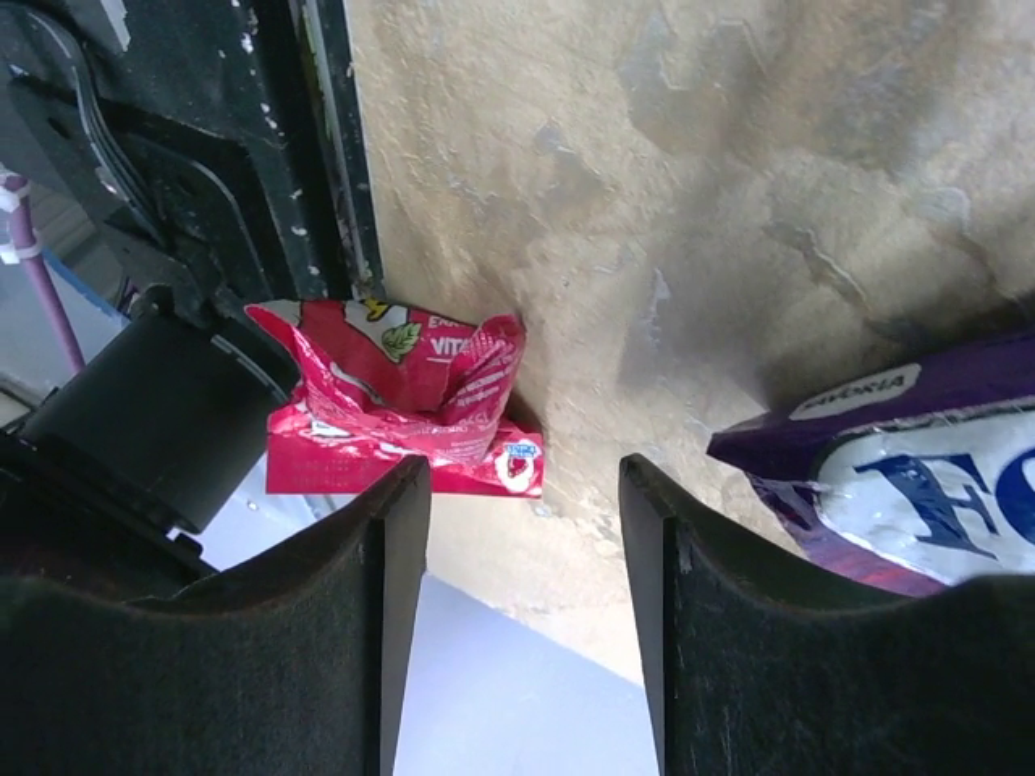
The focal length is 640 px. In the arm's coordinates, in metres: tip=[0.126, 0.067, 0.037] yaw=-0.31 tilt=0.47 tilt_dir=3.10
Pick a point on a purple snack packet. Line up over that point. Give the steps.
Purple snack packet: pixel (896, 476)
Spot straight below the gripper: (575, 367)
Gap right in the picture ≈ 0.064 m
Gap up in the picture ≈ 0.044 m, ignoring height (the point only appears below the landing spot because of the viewpoint)
Picture right, in the arm's axes = (cos(yaw), sin(yaw)) = (cos(-0.31), sin(-0.31)) = (0.952, -0.305)
Picture up, in the arm's axes = (-sin(yaw), cos(yaw)) = (0.305, 0.952)
Move = gap right × picture right + gap up × picture up = 0.064 × (0.952, -0.305) + 0.044 × (0.305, 0.952) = (0.074, 0.022) m
Target = tip + move = (0.126, 0.067) + (0.074, 0.022) = (0.200, 0.089) m
Length of the move = √(0.074² + 0.022²) = 0.077 m
Lined up before the move (within 0.02 m)? 0.077 ≥ 0.02, so no
